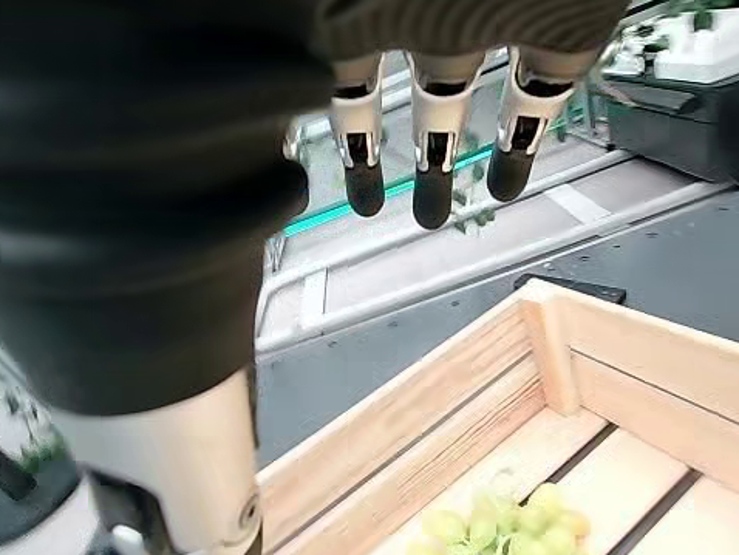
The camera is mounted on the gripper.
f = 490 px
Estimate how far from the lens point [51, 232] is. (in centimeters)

Around 4.8 cm.

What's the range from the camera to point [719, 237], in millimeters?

I'd say 596 mm.

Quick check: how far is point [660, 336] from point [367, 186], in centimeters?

About 20.4 cm, straight-line.

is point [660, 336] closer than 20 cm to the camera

no

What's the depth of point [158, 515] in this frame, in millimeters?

Its depth is about 64 mm.

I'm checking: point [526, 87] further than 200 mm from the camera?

no

